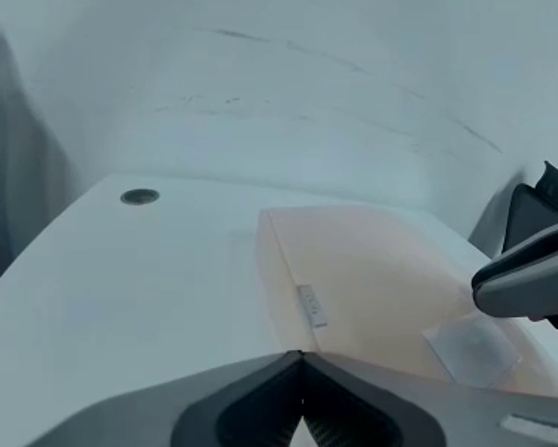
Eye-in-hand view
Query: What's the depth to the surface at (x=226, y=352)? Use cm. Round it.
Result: 18
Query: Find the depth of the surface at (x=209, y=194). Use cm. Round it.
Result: 45
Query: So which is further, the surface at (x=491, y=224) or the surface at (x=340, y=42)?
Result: surface at (x=491, y=224)
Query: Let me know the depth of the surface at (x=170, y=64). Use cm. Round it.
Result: 40
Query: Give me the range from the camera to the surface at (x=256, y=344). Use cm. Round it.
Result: 19
